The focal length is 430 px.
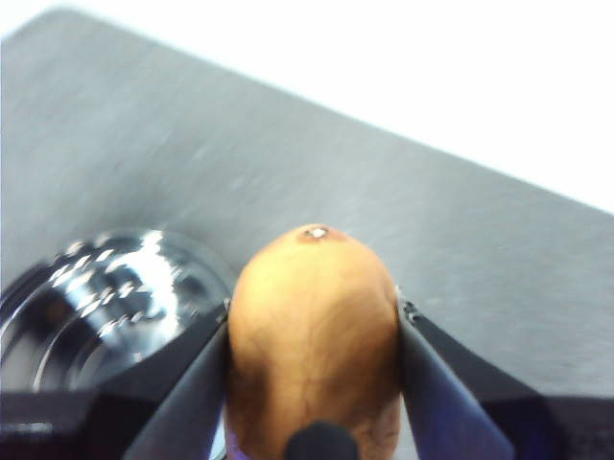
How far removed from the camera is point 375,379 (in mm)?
104

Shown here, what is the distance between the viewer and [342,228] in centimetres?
63.6

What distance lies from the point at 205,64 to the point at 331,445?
80.9cm

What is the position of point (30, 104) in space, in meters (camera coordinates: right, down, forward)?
(-0.452, -0.197, 0.689)

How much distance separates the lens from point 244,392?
0.102 meters

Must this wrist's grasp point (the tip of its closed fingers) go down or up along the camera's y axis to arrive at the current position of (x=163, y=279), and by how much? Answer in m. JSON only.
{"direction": "down", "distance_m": 0.027}

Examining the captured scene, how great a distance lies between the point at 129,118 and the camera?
0.699m

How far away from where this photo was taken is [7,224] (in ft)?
1.893

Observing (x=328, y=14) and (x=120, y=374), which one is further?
(x=328, y=14)

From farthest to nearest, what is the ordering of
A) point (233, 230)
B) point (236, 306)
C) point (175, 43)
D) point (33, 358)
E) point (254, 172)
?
point (175, 43)
point (254, 172)
point (233, 230)
point (33, 358)
point (236, 306)

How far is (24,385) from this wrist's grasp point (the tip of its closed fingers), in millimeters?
403

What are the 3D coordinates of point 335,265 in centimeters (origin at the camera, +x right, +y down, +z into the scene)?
(0.5, 0.9, 10.5)

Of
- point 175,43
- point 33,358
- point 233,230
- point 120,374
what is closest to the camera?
point 120,374

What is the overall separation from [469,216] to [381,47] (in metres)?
0.289

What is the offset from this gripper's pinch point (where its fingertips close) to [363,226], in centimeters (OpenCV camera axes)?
(7.2, -2.9, 50.6)

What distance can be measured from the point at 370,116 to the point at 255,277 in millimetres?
686

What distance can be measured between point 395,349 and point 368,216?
0.540 metres

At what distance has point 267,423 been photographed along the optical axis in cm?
9.6

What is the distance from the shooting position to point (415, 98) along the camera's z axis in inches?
27.10

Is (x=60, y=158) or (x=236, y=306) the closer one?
(x=236, y=306)

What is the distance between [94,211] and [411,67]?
0.503m

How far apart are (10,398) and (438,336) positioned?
0.086 m

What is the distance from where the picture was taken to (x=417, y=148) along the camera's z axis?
73.4cm

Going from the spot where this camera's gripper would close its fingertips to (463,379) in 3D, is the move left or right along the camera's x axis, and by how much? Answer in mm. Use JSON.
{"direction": "right", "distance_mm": 30}

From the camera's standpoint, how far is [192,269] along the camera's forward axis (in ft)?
1.433

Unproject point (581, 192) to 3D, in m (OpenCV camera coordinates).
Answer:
(0.425, -0.058, 0.692)

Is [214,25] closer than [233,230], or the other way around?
[233,230]
